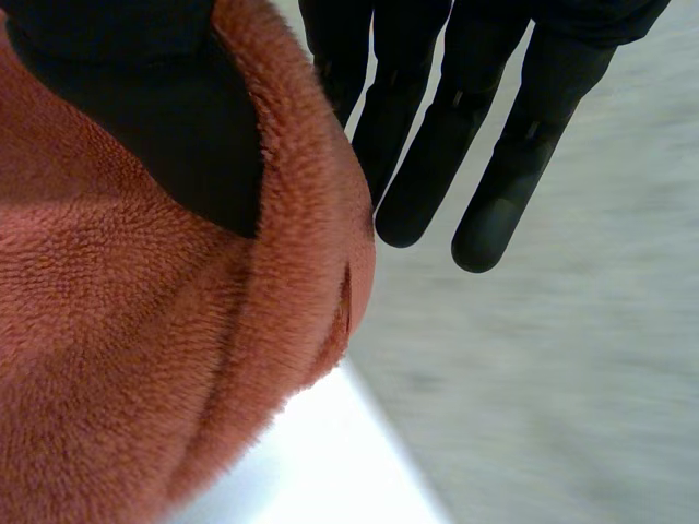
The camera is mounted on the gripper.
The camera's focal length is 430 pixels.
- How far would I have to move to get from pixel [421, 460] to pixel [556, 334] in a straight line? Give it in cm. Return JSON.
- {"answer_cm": 21.2}
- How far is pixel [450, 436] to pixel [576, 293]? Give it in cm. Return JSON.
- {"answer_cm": 21.1}
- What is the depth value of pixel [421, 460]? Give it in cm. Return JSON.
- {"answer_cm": 50.2}
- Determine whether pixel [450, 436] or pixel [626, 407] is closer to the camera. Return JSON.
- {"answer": "pixel [626, 407]"}
